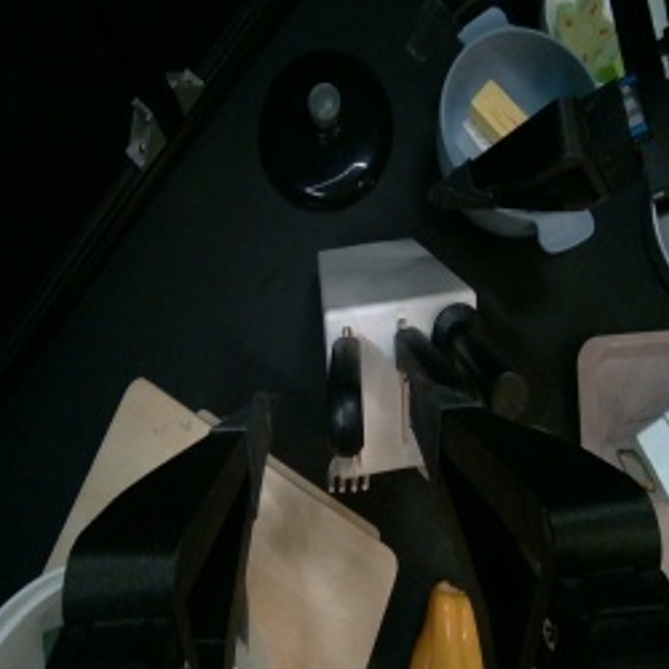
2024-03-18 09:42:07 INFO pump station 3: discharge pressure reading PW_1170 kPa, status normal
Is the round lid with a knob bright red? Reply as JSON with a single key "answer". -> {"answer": "no"}
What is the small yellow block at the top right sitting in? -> The small yellow block is in a grey-blue bowl with side handles.
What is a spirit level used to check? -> A spirit level is used to check whether a surface is perfectly horizontal or vertical.
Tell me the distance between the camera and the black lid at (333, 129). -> 35.0 cm
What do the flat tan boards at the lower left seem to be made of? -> They seem to be made of wood.
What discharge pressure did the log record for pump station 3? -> The log recorded a discharge pressure of PW_1170 kPa.
